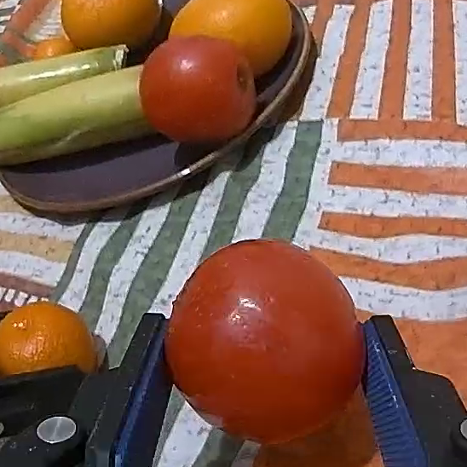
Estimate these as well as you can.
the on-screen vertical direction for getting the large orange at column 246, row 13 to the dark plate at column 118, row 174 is down
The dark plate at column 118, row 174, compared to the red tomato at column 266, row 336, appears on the left side in the image.
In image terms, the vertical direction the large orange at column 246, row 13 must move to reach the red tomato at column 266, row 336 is down.
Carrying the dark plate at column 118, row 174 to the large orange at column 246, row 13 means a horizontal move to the right in the frame.
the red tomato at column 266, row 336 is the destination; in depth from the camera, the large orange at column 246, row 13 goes closer
